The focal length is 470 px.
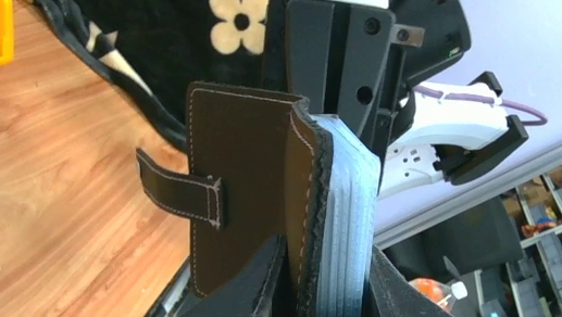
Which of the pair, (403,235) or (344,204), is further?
(403,235)

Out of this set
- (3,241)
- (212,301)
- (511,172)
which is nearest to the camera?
(212,301)

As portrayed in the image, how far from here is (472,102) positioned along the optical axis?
1.590 feet

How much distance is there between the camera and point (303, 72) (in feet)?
0.72

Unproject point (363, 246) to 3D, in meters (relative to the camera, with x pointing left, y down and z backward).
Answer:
(-0.018, 0.019, -0.097)

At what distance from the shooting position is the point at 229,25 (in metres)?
0.65

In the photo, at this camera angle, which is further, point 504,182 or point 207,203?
point 504,182

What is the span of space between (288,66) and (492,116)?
1.160 feet

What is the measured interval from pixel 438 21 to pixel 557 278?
5.27 meters

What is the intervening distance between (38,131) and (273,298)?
542mm

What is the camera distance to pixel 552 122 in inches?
31.48

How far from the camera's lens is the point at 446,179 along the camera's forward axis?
1.899 feet

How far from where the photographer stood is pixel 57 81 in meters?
0.62

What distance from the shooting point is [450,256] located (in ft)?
8.32

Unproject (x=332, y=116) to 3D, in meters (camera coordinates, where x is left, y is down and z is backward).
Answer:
(-0.015, -0.012, -0.131)

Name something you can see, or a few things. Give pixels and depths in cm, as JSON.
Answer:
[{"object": "black holder", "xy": [244, 181], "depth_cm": 19.5}]

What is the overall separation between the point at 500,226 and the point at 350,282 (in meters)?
2.97

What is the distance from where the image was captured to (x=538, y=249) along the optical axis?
4.86 metres
